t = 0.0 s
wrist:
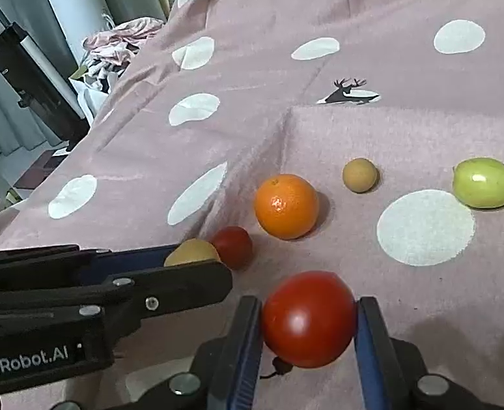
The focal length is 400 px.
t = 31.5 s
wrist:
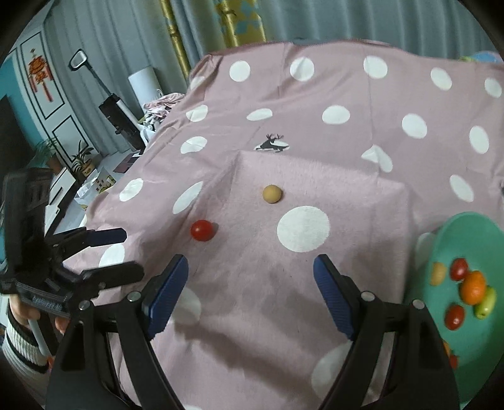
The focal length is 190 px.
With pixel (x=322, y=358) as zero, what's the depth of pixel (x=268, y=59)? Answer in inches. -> 11.7 in.
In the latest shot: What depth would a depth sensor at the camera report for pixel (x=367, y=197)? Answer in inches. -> 9.1 in.
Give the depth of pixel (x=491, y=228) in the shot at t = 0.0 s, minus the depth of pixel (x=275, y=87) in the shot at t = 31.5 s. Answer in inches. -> -9.2 in.
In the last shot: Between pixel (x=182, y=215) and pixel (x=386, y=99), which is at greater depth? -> Pixel (x=386, y=99).
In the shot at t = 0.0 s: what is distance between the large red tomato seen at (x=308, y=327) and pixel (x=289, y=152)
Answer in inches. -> 10.1 in.
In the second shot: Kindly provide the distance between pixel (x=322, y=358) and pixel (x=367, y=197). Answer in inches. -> 8.1 in.
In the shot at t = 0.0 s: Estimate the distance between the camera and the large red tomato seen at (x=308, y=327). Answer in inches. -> 4.0 in.
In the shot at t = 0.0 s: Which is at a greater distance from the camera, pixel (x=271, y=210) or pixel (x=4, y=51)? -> Pixel (x=4, y=51).
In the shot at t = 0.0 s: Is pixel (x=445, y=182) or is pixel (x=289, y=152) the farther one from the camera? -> Pixel (x=289, y=152).
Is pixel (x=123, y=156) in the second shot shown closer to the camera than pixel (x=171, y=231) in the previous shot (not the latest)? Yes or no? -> No.
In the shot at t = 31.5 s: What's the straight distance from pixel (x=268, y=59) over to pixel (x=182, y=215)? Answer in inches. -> 18.8 in.
